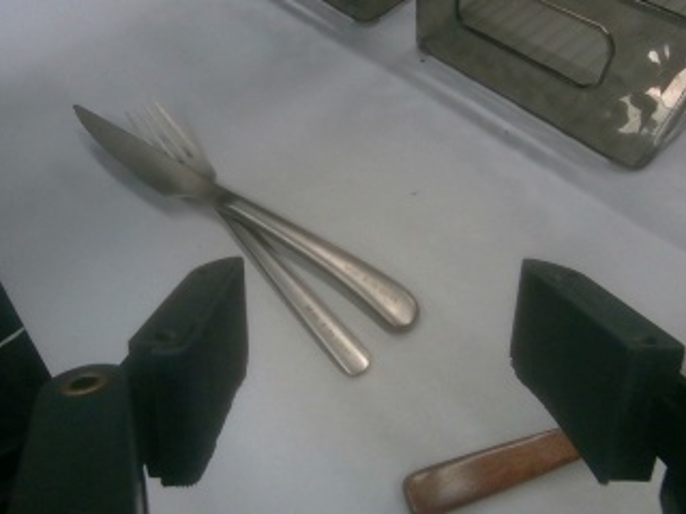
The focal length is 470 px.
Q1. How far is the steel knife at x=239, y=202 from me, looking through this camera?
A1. around 23.6 cm

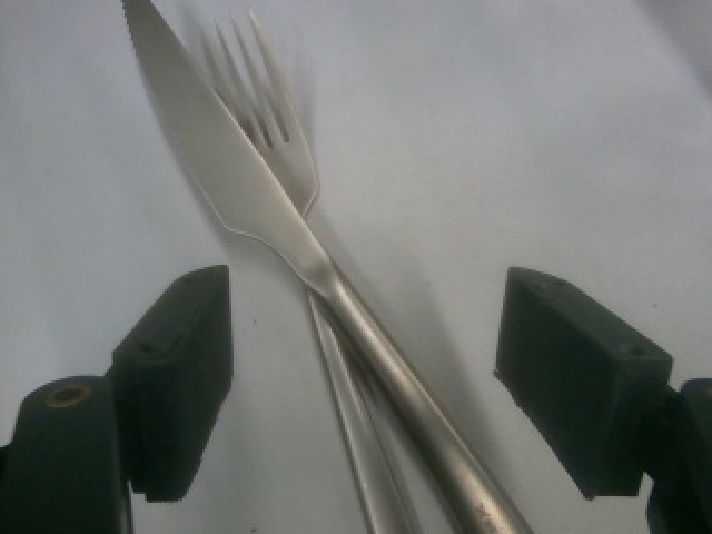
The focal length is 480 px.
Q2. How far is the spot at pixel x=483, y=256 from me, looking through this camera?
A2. around 14.8 cm

